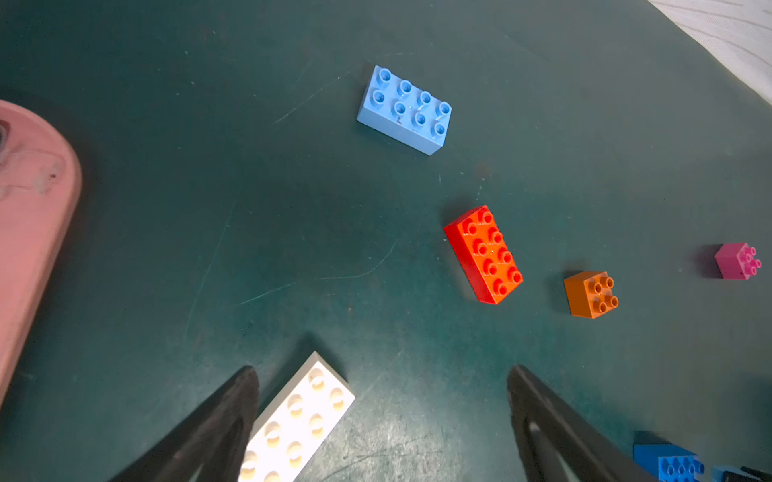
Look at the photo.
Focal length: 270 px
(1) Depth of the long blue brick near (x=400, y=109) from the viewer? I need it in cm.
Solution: around 18.6 cm
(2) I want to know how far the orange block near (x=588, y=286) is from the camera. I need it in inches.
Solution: around 9.0 in
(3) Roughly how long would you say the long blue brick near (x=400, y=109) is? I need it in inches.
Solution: around 2.4 in
